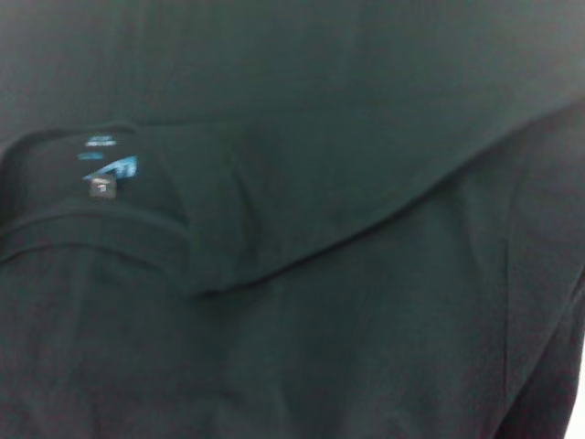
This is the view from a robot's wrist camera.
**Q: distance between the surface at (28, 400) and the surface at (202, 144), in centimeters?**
About 16.6 cm, straight-line.

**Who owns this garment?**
I can't tell who owns it from the photo.

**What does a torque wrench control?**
how tightly a fastener is turned

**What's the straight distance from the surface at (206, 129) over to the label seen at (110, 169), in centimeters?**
The distance is about 6.8 cm.

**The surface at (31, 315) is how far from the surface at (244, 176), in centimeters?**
Close to 14.6 cm.

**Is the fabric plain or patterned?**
plain

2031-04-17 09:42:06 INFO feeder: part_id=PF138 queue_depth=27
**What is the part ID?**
PF138

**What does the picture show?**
A slightly blurry close-up of a dark shirt laid out, with its neckline and some small markings inside the collar visible.

